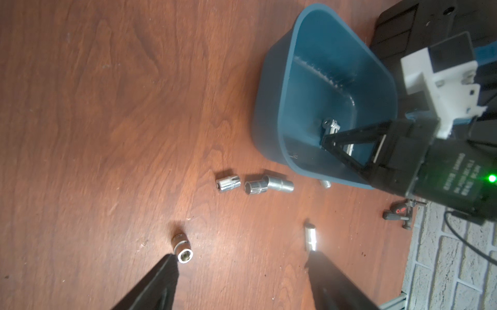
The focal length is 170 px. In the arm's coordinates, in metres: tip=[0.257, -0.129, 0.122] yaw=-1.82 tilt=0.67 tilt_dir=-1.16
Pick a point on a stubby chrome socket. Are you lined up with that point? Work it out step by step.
Stubby chrome socket: pixel (230, 182)
Spot straight below the gripper: (191, 198)
Gap right in the picture ≈ 0.039 m
Gap up in the picture ≈ 0.015 m
Picture right, in the arm's axes = (cos(yaw), sin(yaw)) = (cos(-1.82), sin(-1.82)) = (-0.247, -0.969)
Picture up, in the arm's axes = (-sin(yaw), cos(yaw)) = (0.969, -0.247)
Move = gap right × picture right + gap up × picture up = 0.039 × (-0.247, -0.969) + 0.015 × (0.969, -0.247) = (0.005, -0.041) m
New position = tip + move = (0.257, -0.129) + (0.005, -0.041) = (0.262, -0.170) m
Length of the move = √(0.005² + (-0.041)²) = 0.041 m
Lined up (within 0.02 m)? 0.041 ≥ 0.02, so no
